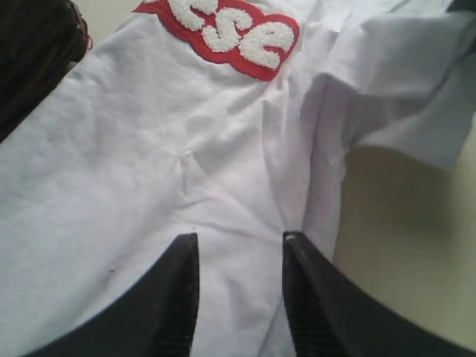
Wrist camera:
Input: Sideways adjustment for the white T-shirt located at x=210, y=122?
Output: 0.8 in left
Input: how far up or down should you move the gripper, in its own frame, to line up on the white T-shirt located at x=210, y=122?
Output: 0.2 in up
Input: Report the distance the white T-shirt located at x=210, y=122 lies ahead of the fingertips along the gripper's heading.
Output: 6.4 in
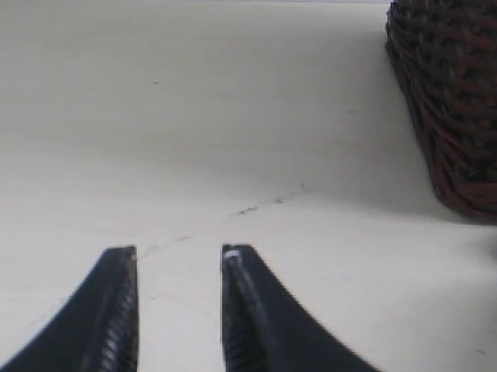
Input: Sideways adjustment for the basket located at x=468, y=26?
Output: 6.9 in right
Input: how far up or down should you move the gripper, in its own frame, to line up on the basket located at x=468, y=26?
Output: 0.4 in up
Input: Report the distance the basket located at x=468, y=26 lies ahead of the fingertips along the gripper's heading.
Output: 9.7 in
